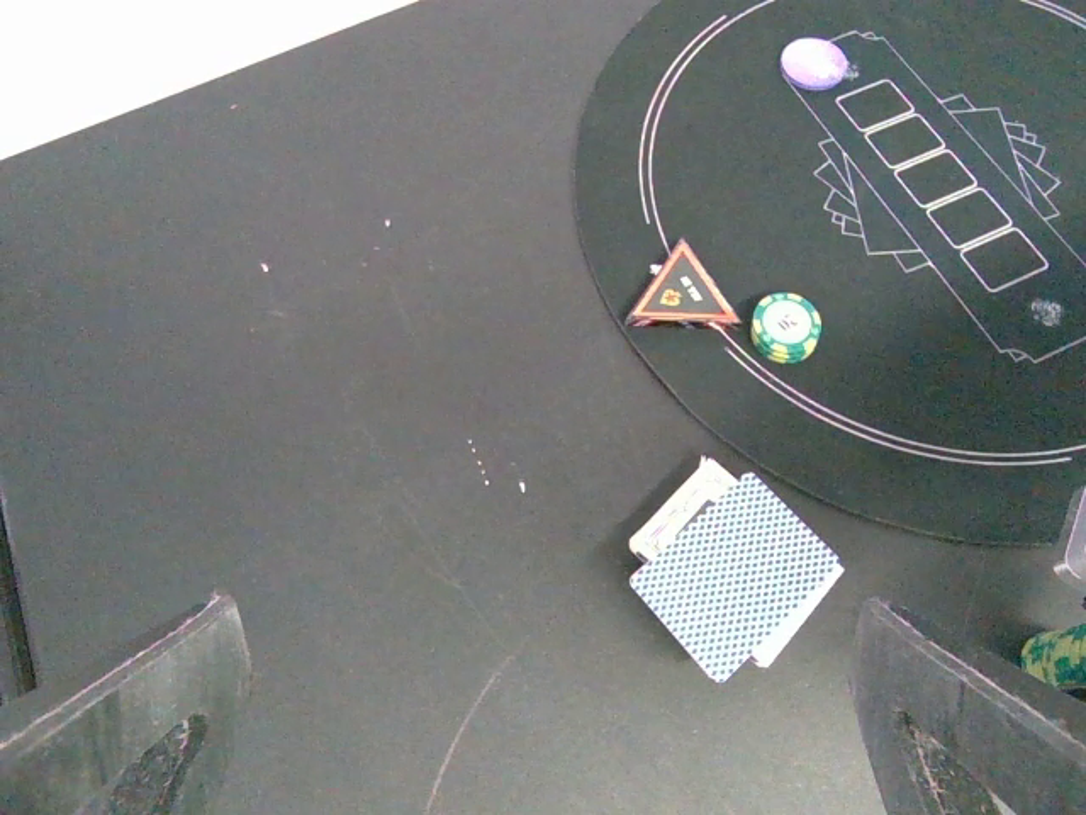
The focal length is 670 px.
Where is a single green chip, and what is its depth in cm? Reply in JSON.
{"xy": [786, 326], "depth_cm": 39.3}
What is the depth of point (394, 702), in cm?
33.9
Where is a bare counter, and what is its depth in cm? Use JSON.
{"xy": [323, 357], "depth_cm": 41.0}
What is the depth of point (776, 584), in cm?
31.9
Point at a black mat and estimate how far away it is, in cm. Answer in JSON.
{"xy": [722, 170], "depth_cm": 45.1}
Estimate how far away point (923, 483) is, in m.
0.371
